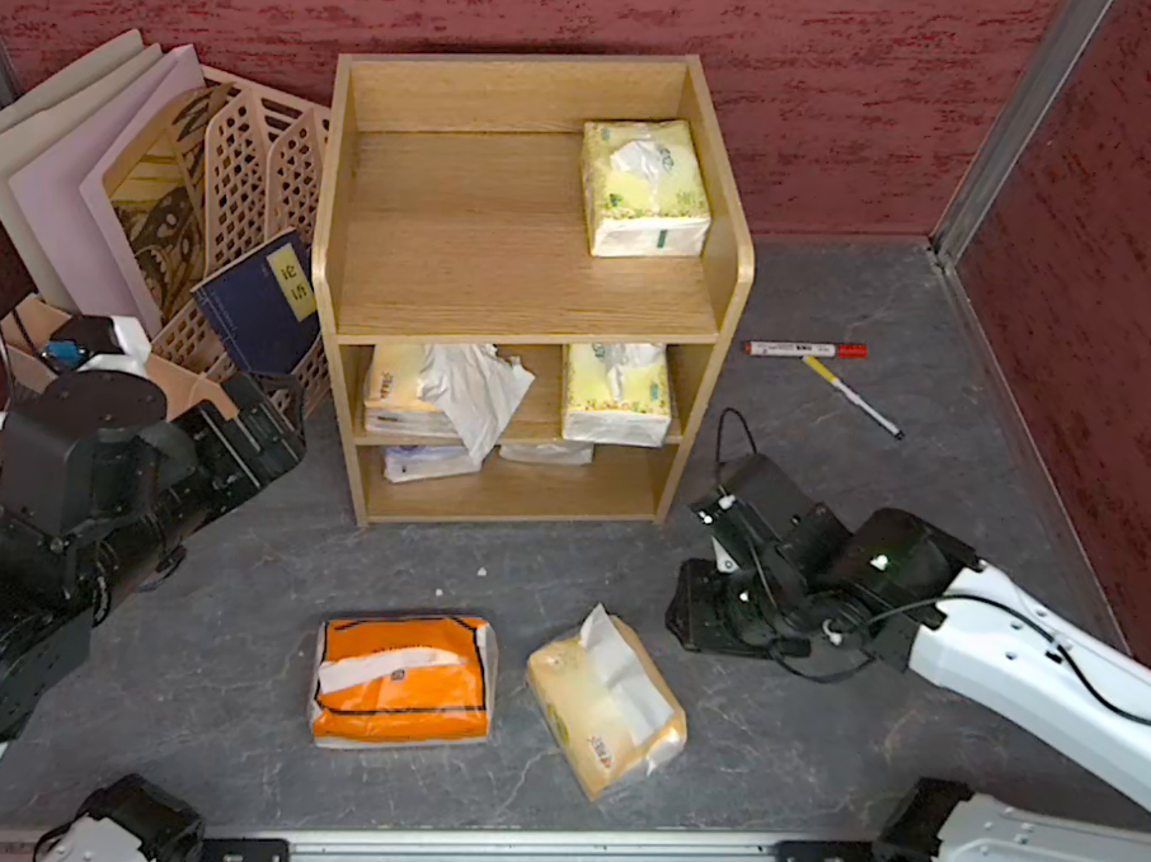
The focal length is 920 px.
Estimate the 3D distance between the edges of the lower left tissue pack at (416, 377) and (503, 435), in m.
0.098
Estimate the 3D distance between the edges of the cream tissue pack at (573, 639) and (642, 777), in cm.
12.4
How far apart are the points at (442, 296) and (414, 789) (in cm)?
43.7
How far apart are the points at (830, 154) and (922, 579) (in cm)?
76.1
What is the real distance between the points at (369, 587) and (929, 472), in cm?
62.4
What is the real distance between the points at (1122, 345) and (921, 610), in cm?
63.3
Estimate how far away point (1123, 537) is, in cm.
94.6
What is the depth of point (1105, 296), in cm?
97.4
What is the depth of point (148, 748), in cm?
82.8
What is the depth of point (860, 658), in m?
0.887
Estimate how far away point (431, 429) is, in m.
0.823
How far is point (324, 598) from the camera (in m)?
0.915
